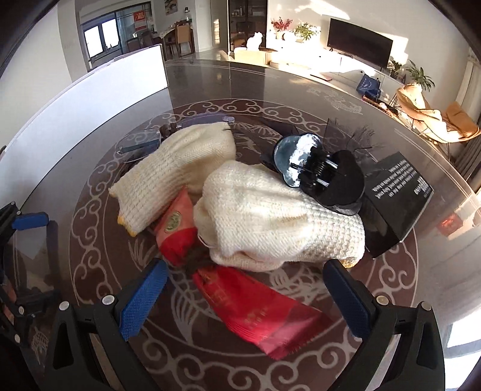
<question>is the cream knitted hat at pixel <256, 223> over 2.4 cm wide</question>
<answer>Yes</answer>
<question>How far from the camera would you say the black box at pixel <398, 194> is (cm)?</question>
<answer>Approx. 10.2 cm</answer>
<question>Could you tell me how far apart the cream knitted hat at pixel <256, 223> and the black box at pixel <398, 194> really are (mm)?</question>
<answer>Approx. 115 mm</answer>
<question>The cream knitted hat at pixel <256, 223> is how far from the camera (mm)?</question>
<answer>Approx. 74 mm</answer>
